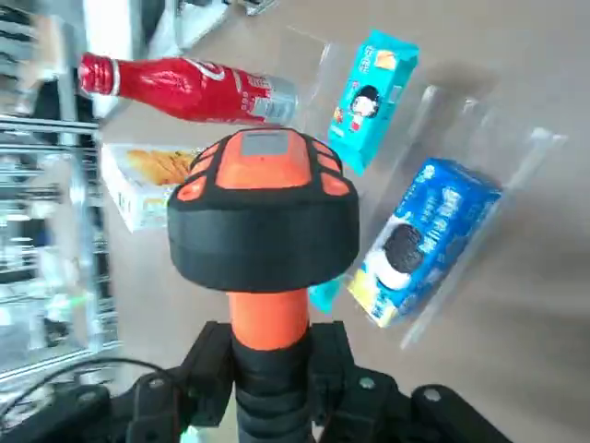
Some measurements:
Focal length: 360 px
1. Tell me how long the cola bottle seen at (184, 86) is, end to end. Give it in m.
0.183
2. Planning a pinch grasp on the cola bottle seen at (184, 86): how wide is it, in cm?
4.8
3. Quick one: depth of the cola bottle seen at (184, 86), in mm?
287
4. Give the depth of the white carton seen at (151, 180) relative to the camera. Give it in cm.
30.8
